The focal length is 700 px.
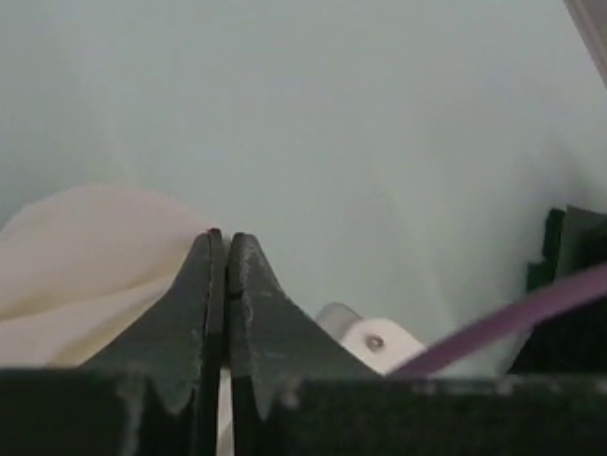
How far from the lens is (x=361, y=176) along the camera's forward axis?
0.638m

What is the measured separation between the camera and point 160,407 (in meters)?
0.042

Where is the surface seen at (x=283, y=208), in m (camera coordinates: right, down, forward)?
(-0.020, -0.019, 0.607)

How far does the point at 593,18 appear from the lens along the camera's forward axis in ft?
2.775

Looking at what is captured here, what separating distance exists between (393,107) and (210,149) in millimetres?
187

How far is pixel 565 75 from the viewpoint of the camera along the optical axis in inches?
29.36

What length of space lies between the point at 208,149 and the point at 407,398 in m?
0.575

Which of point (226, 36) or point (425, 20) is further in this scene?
point (425, 20)

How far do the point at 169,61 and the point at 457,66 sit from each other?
0.293 m

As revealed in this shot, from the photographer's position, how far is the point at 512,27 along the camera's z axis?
74.1cm

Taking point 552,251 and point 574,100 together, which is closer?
point 552,251

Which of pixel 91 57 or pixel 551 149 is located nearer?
pixel 91 57

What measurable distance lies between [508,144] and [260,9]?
0.279m

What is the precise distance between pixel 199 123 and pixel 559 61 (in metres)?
0.403

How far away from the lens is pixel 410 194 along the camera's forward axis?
0.649m

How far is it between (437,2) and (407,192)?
0.219m

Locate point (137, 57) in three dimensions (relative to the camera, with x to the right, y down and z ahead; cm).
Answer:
(-15.0, -15.3, 59.7)

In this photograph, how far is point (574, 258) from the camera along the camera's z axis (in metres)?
0.649

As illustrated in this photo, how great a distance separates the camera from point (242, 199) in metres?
0.597

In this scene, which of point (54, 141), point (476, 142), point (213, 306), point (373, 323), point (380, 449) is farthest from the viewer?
point (476, 142)

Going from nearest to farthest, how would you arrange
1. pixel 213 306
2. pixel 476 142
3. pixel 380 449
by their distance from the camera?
pixel 380 449, pixel 213 306, pixel 476 142

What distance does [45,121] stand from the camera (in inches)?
21.94

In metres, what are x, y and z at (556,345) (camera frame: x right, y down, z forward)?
(0.205, 0.094, 0.596)
